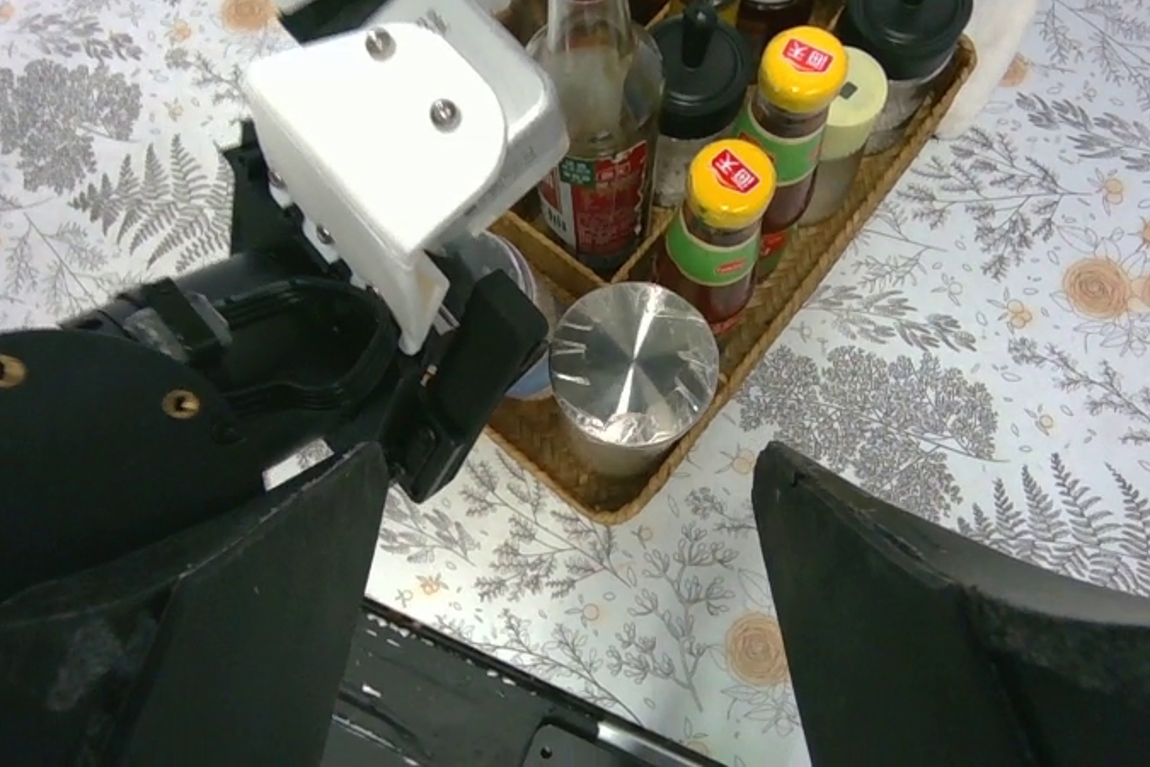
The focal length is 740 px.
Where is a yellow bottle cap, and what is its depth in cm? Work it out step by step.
Position in the image: (803, 58)
Edges: (796, 111), (810, 27)
Apparent size = sqrt((810 - 796)**2 + (111 - 27)**2) = 85 px
Physical size ~ 3.3 cm
Depth = focal length * physical size / apparent size = 740 * 3.3 / 85 = 28.7 cm
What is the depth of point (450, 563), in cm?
43.5
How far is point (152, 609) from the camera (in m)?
0.07
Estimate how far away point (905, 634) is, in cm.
8.3
